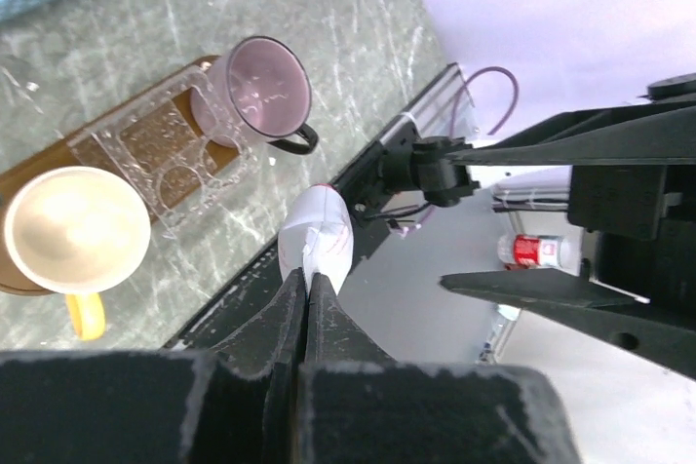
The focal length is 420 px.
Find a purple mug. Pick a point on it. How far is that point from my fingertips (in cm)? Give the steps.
Where the fingertips would meet: at (313, 282), depth ≈ 14.9 cm
Purple mug: at (257, 78), depth ≈ 42.8 cm
Ahead = object depth - fingertip depth = 42.8 - 14.9 = 27.9 cm
Right of the fingertips ≈ -6.8 cm
Down from the fingertips ≈ -17.5 cm
Total distance = sqrt(ahead^2 + right^2 + down^2) = sqrt(27.9^2 + (-6.8)^2 + (-17.5)^2) = 33.6 cm
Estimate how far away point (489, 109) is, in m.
0.798
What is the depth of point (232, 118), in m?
0.356
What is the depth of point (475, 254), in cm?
83.3
